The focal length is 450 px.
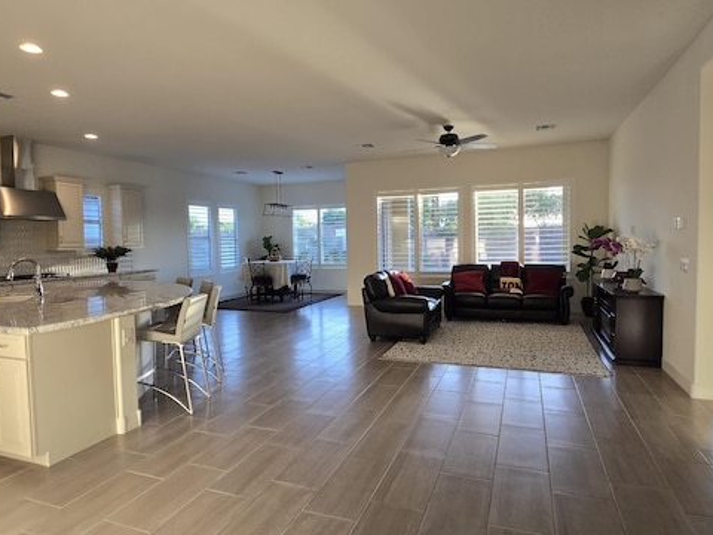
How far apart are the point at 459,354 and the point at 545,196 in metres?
4.06

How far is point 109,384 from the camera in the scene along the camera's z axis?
3.26m

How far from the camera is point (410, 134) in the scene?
265 inches

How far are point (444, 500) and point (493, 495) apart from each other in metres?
0.27

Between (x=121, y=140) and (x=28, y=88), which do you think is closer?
(x=28, y=88)

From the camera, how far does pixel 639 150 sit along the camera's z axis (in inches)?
214

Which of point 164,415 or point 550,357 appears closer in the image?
point 164,415

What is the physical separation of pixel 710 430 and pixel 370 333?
3724mm

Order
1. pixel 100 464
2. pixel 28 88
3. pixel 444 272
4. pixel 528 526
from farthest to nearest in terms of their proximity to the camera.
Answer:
pixel 444 272
pixel 28 88
pixel 100 464
pixel 528 526

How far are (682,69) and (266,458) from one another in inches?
187

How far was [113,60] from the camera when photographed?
3825 millimetres

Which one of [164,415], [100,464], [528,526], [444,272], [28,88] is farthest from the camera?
[444,272]

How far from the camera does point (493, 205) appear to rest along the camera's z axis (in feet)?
26.9

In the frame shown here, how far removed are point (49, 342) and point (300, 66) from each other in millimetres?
2958

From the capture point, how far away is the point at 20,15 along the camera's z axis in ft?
10.1

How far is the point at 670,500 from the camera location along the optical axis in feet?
7.61

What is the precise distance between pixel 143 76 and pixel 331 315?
5029 mm

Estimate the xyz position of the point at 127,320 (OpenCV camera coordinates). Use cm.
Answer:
(-171, 39, 337)

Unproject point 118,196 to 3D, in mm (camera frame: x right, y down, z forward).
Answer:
(-4105, -1216, 7770)

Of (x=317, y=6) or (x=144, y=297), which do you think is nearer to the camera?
(x=317, y=6)

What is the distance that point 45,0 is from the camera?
291cm

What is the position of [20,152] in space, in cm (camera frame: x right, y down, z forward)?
(-469, -161, 630)

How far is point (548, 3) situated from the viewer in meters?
3.11
